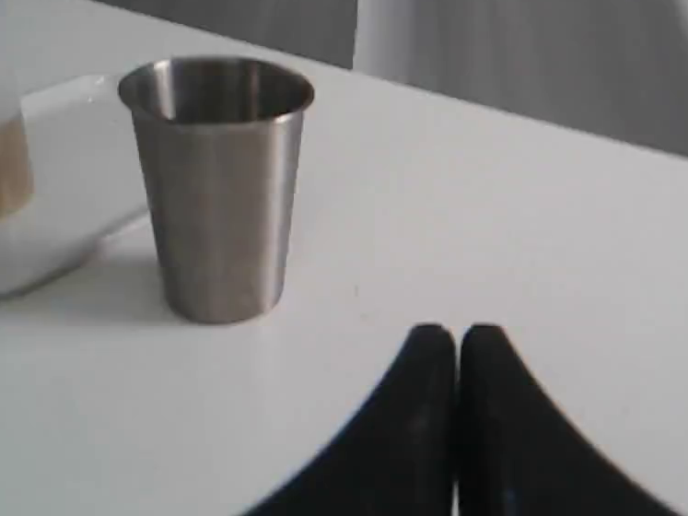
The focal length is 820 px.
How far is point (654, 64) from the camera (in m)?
1.188
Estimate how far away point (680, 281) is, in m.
0.530
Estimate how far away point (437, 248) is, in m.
0.523
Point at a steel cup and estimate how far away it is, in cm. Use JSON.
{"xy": [216, 193], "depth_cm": 37.8}
